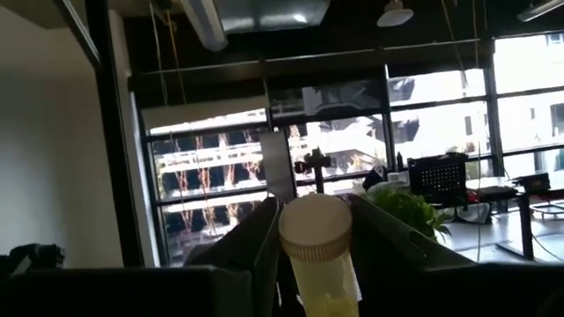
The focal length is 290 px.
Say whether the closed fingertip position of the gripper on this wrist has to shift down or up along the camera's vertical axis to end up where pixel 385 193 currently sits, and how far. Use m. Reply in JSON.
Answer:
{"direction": "down", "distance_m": 0.059}

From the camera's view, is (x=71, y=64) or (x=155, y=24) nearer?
(x=71, y=64)

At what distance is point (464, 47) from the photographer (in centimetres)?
377.8

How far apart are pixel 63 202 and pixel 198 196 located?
1.447 m

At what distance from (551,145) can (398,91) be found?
2.295m

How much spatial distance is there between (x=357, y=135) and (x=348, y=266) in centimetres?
387.5

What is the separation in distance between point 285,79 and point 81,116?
2404mm

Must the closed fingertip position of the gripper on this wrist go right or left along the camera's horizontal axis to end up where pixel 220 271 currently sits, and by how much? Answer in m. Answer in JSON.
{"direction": "left", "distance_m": 0.019}

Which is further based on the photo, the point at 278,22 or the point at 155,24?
the point at 155,24

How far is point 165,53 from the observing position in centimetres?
355.4

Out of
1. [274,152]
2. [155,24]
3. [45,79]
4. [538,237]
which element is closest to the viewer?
[274,152]

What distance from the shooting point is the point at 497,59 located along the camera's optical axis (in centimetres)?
385.4

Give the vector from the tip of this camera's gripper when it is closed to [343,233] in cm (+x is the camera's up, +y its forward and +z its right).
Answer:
(-0.5, -1.9, 0.7)

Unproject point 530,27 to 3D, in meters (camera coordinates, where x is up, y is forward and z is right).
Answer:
(1.730, 3.725, 3.189)

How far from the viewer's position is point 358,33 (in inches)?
144.38

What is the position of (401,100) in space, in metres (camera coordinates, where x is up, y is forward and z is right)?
(0.791, 3.872, 1.545)

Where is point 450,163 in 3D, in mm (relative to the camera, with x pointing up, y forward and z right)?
(-35, 2283, 1310)

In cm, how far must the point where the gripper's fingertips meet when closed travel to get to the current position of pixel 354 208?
1.9

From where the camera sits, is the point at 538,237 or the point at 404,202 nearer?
the point at 404,202

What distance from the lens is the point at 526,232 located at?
2.735m

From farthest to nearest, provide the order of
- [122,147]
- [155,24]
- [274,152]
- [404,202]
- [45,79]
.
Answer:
1. [155,24]
2. [45,79]
3. [274,152]
4. [122,147]
5. [404,202]

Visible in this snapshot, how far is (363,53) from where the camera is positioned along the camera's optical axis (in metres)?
3.733

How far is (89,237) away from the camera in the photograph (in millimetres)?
2995

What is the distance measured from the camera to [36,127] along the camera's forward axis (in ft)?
8.607

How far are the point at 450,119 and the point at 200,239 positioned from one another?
3803mm

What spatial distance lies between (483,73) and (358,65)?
1.748m

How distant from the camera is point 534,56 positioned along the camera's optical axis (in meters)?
3.873
